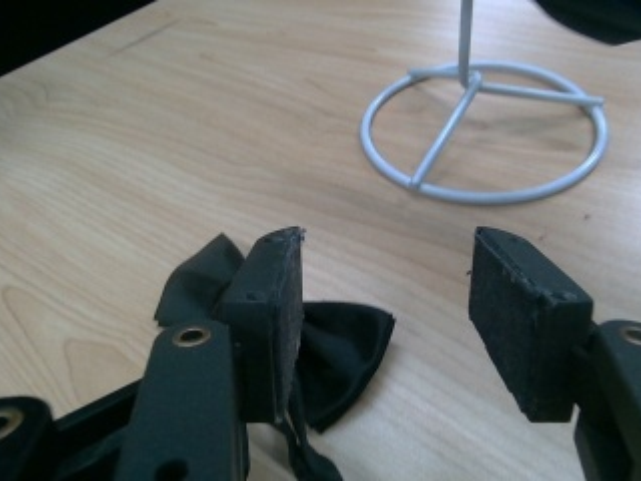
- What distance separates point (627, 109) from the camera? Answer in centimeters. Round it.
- 24 cm
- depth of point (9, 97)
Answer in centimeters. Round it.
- 38 cm
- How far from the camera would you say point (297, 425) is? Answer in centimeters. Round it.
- 14 cm
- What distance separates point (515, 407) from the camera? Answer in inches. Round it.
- 6 in
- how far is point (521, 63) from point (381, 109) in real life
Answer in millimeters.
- 98 mm
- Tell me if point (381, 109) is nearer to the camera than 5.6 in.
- no
